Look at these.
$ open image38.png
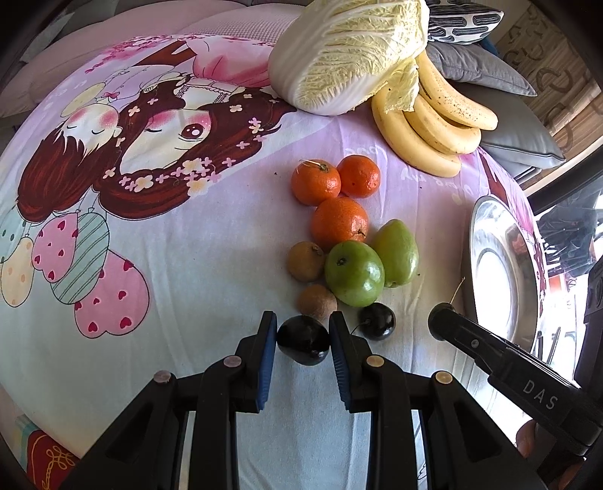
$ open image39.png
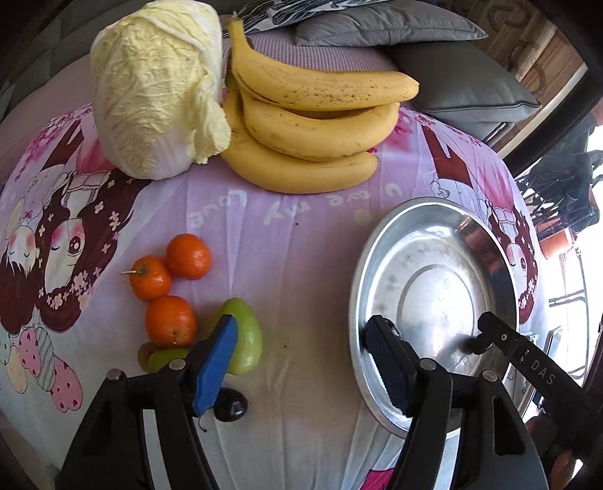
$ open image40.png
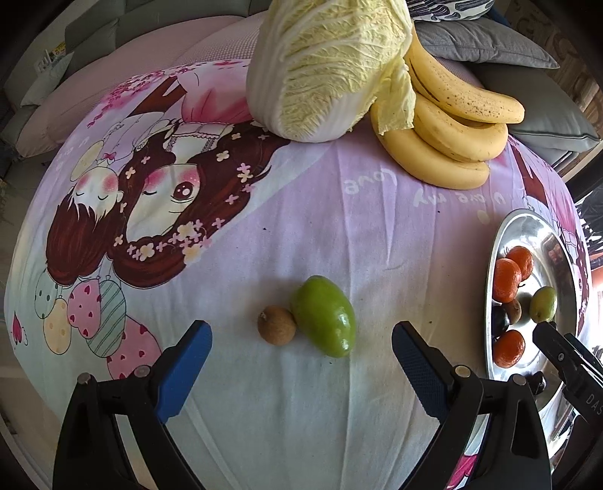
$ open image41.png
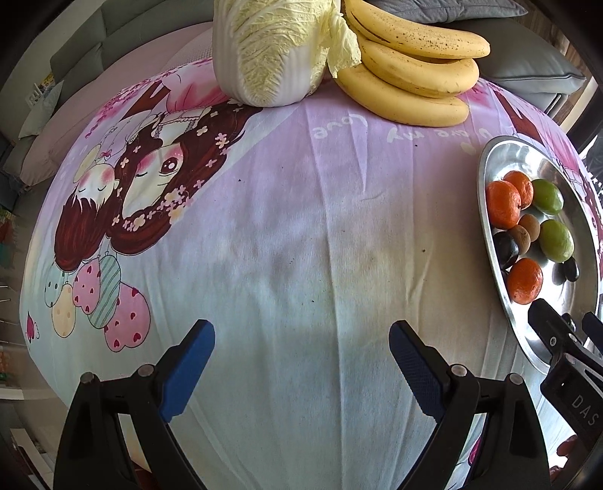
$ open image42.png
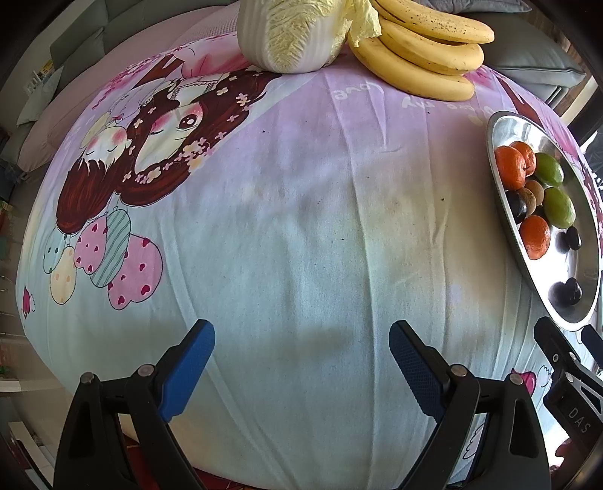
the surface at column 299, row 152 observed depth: 15.8 cm
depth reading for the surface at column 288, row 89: 17.8 cm
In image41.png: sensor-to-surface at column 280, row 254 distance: 15.4 cm
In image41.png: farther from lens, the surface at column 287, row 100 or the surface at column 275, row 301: the surface at column 287, row 100
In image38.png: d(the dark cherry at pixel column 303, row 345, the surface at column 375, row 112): 22.8 cm
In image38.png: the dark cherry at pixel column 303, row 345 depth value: 10.8 cm
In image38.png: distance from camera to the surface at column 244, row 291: 14.1 cm
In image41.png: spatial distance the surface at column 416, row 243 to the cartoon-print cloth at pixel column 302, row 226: 8.1 cm
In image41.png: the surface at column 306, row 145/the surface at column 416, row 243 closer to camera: the surface at column 416, row 243
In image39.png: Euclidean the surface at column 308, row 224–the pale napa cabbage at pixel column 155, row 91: 15.8 cm
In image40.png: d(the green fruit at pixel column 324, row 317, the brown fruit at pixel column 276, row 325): 3.0 cm
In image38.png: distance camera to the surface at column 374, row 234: 18.1 cm
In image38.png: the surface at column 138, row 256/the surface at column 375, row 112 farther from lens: the surface at column 375, row 112
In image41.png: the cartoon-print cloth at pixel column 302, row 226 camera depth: 15.8 cm
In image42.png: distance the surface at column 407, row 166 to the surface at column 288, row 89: 13.3 cm
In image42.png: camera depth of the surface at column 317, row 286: 13.5 cm
